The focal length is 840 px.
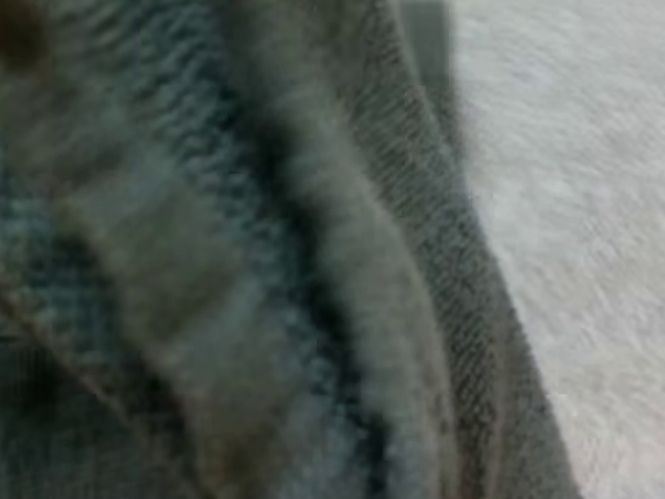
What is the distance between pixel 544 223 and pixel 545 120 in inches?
1.20

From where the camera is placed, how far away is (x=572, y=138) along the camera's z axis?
248 millimetres

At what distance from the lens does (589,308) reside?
0.259 meters

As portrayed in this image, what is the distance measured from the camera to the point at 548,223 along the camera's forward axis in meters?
0.251

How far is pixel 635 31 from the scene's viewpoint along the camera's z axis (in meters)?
0.243

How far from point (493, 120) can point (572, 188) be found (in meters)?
0.032

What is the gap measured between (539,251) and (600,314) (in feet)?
0.097

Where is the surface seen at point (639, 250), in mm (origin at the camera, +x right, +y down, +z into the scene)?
(94, 0, 258)

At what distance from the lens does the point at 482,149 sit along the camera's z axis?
0.245 meters

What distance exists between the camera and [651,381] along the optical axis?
26.7cm

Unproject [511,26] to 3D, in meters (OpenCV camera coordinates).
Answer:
(0.051, -0.063, 0.240)

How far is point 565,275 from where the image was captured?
0.255 metres

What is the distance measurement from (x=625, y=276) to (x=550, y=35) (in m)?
0.077

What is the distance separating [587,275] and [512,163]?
0.139ft

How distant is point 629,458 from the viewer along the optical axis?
270 millimetres

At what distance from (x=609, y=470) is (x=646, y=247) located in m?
0.072

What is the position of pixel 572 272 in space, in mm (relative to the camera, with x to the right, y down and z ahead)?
(73, 7, 256)

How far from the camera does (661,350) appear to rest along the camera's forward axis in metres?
0.266
